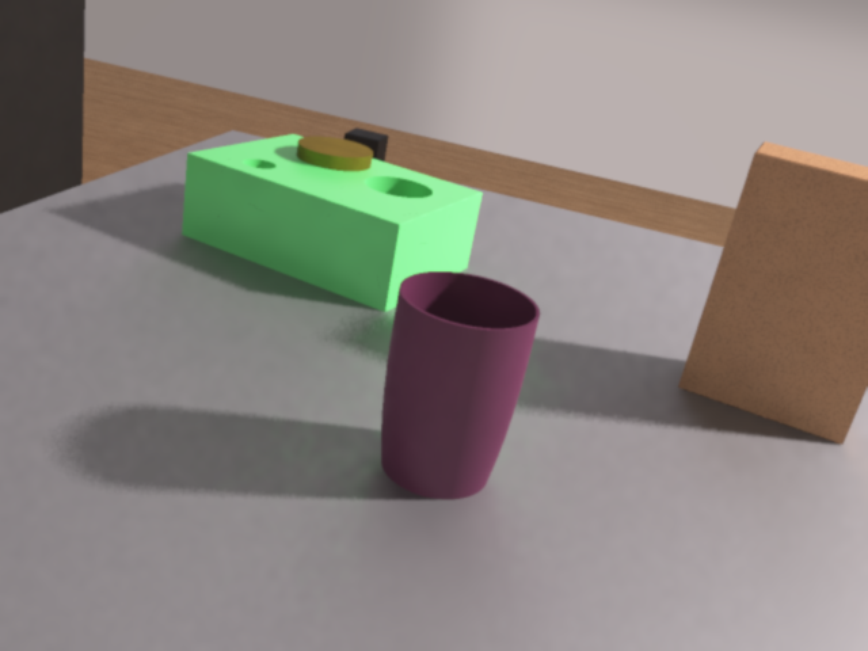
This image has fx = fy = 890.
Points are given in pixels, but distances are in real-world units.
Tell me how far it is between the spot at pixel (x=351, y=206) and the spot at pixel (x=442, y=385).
19 centimeters

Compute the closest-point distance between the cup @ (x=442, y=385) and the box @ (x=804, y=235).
14 centimeters

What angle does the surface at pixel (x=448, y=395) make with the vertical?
2°

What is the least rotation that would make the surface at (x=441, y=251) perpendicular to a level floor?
0°

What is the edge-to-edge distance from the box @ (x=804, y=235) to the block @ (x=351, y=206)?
15 centimeters

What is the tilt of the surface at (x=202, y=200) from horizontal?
90°

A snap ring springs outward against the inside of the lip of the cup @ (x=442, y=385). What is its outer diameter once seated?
5 centimeters

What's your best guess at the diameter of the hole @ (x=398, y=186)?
4 centimeters

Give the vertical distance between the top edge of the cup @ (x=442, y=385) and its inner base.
7 centimeters

